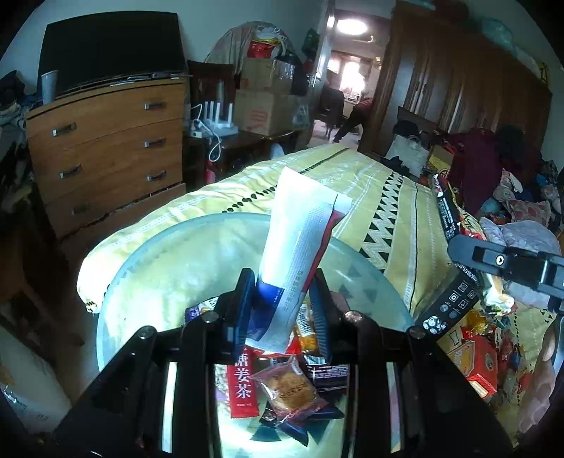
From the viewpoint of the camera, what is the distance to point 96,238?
0.732 metres

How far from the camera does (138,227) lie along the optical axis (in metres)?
0.398

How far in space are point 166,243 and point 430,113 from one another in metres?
2.203

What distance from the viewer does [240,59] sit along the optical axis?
132.9 centimetres

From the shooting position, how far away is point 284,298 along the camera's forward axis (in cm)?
10.4

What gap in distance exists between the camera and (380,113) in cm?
169.9

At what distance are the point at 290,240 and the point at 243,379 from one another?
0.193 meters

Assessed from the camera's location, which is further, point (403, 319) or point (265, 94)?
point (265, 94)

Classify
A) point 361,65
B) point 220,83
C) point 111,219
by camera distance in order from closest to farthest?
point 111,219 → point 220,83 → point 361,65

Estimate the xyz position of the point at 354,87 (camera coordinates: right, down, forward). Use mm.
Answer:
(1535, -2788, 3571)

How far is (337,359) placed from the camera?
0.062 meters

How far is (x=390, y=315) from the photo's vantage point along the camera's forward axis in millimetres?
241

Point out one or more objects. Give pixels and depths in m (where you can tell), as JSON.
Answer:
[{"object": "clear round bowl", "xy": [148, 268]}, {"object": "white sachet", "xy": [300, 247], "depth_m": 0.102}]

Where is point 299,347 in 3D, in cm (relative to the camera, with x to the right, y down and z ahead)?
(2.6, 15.7, 24.3)

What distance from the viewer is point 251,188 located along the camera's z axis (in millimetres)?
593

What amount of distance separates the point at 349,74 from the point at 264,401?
487.7cm

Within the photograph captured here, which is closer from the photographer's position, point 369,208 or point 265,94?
point 369,208

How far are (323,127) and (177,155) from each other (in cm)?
352.6
